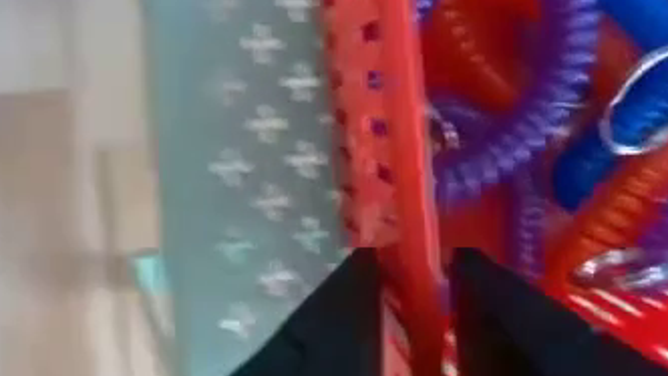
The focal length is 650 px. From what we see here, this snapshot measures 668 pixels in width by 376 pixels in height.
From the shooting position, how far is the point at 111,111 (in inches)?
9.70

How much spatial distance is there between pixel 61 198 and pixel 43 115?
3.1 centimetres

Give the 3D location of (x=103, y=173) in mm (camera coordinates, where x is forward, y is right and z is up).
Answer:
(249, -86, 6)

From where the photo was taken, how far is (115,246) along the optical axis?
0.254 meters

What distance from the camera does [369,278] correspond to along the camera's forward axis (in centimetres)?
9.2

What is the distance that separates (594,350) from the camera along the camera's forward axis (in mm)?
68

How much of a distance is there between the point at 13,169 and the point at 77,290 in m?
0.051

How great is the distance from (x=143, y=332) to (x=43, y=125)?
0.089 m

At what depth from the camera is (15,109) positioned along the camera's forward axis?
0.235 metres

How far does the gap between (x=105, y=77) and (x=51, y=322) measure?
0.309 ft

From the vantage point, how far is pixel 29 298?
24.7cm

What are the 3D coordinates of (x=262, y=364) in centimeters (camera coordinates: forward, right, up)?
(6.7, -0.7, -1.8)

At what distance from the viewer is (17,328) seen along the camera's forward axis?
24.7cm

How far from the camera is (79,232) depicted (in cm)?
24.9

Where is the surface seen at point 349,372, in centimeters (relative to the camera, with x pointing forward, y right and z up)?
(6.5, 0.2, -1.8)

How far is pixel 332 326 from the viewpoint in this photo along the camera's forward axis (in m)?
0.075
